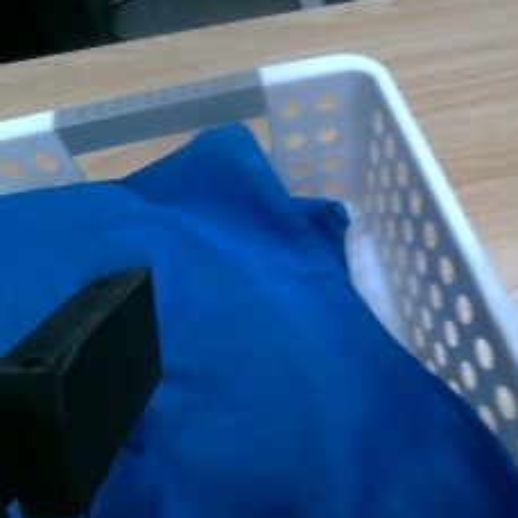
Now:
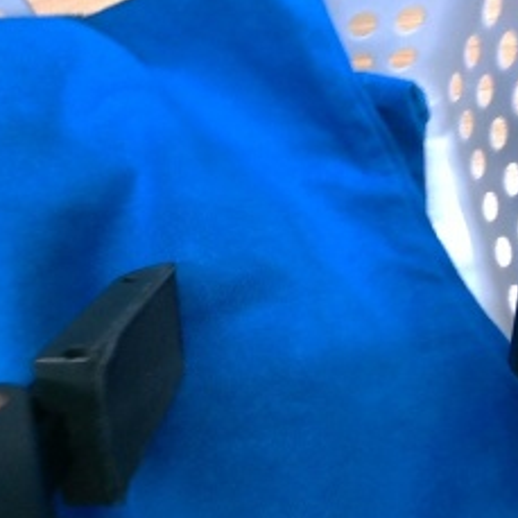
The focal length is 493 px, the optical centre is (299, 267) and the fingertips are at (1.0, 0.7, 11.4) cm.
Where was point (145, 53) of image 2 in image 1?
[156, 197]
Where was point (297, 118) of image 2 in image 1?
[257, 229]
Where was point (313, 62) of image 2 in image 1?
[262, 193]
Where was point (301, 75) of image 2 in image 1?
[256, 201]
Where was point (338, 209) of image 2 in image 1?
[289, 285]
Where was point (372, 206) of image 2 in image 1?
[312, 283]
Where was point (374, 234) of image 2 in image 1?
[316, 300]
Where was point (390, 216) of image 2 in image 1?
[326, 288]
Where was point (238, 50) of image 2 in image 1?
[215, 191]
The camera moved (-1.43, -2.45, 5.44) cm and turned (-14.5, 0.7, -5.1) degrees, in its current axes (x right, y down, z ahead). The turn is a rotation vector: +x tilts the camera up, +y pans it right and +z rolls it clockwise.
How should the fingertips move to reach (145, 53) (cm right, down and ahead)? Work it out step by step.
Same point in image 1: (156, 197)
Lens distortion: small
Without the rotation = (156, 197) rotated by (14.5, -0.7, 5.1) degrees = (151, 47)
Shift in x = 151 - 145 = 6 px, too small to triangulate
Depth ~ 11.9 cm
Right of the camera = (x - centre x) * depth / focal length = (145 - 299) * 11.9 / 493 = -3.7 cm
Down from the camera = (y - centre y) * depth / focal length = (53 - 267) * 11.9 / 493 = -5.2 cm
From the fingertips = (right, down, depth) - fingertips = (-3.7, -5.2, 11.9) - (1.0, 0.7, 11.4) = (-4.7, -5.9, 0.5) cm
Would closing now pinch that exact spot? no
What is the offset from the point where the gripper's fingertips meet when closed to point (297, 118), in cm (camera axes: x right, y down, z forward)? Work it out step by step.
Same point in image 1: (257, 229)
Lens distortion: small
Without the rotation = (257, 229) rotated by (14.5, -0.7, 5.1) degrees = (258, 94)
Shift in x = 258 - 297 = -39 px
Pixels from centre = 258 - 299 = -41 px
Depth = (focal length * move right - pixels from centre * move ahead) / shift = (493 * (-1.43) - (-41) * 5.44) / (-39) = (-704.99 - (-223.04)) / (-39) = -481.95 / (-39) = 12.4 cm
Right of the camera = (x - centre x) * depth / focal length = (297 - 299) * 12.4 / 493 = -0.1 cm
Down from the camera = (y - centre y) * depth / focal length = (118 - 267) * 12.4 / 493 = -3.7 cm
From the fingertips = (right, down, depth) - fingertips = (-0.1, -3.7, 12.4) - (1.0, 0.7, 11.4) = (-1.1, -4.4, 1.0) cm
Would closing now pinch that exact spot? no
